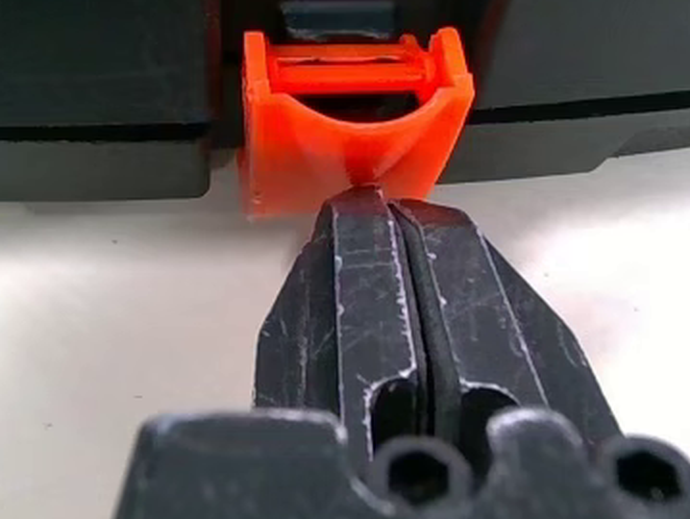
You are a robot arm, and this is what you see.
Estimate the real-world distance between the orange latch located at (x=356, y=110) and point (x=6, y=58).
Approximately 1.7 in
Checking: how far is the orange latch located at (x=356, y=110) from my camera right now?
Approximately 3.7 in
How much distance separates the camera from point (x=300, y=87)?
Approximately 3.6 in
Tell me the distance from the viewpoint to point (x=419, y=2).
Approximately 3.8 in
